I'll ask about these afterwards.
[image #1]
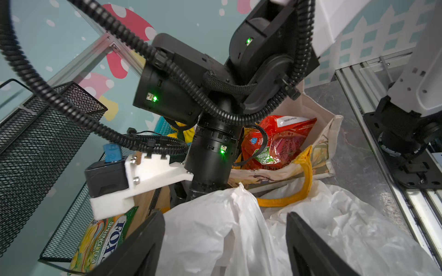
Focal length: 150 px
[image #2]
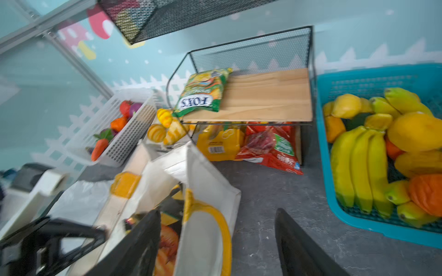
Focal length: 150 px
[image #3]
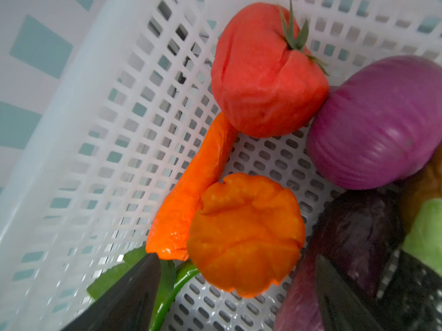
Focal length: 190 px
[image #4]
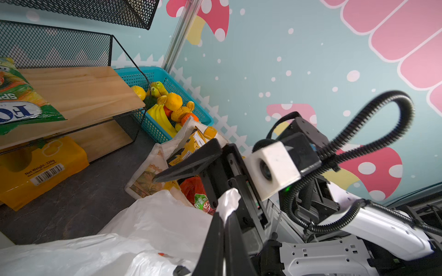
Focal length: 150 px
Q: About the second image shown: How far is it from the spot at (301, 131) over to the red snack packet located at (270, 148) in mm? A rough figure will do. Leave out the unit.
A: 139
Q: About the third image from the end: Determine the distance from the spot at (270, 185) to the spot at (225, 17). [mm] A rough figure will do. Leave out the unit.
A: 428
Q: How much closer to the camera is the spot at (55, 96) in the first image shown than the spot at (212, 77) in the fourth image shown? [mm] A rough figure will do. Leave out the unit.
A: 559
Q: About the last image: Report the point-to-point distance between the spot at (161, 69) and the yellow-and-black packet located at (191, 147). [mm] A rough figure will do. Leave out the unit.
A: 473
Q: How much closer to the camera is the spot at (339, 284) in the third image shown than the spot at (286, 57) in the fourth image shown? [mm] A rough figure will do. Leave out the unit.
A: 459
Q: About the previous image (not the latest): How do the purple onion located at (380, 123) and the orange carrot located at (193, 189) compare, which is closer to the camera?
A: purple onion
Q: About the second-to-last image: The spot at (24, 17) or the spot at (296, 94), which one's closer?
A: spot at (296, 94)
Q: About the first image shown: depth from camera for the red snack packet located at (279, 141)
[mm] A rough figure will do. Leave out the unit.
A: 335
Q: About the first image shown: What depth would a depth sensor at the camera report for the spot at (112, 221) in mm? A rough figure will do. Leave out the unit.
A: 350
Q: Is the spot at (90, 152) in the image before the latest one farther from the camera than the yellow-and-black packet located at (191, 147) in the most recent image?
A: No
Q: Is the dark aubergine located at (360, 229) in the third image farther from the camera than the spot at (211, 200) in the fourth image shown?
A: No
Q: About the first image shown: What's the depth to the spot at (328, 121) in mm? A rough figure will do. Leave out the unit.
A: 259
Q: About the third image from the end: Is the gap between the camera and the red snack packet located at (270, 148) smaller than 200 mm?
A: No
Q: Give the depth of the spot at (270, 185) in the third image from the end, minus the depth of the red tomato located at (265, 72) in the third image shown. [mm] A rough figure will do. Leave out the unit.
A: 305
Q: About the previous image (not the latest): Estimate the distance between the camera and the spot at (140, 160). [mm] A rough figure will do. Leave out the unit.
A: 144
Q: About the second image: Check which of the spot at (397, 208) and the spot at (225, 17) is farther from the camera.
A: spot at (225, 17)
